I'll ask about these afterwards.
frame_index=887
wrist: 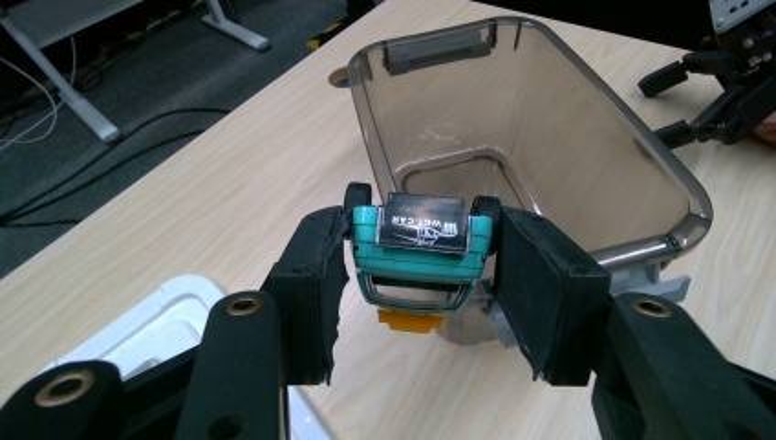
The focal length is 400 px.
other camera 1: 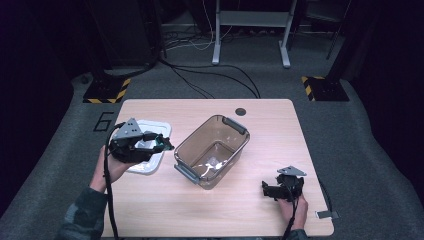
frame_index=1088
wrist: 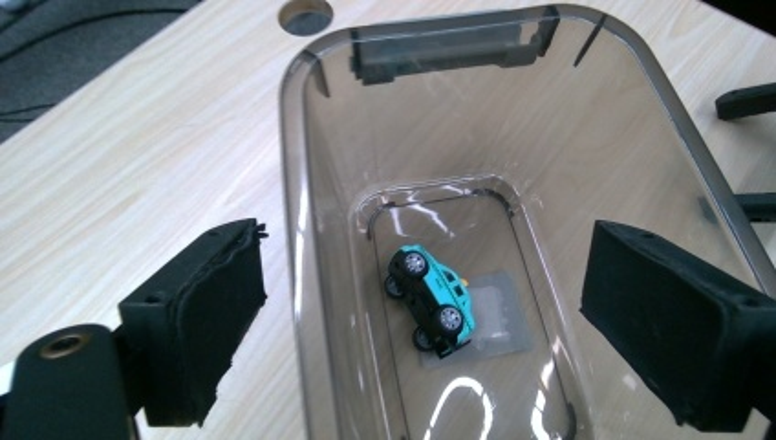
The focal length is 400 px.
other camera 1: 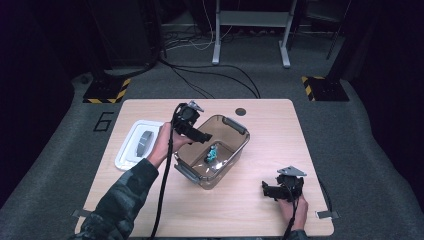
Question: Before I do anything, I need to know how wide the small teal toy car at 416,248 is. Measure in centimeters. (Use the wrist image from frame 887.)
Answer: 3.6 cm.

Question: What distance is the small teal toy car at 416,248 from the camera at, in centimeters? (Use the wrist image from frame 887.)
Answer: 10.0 cm.

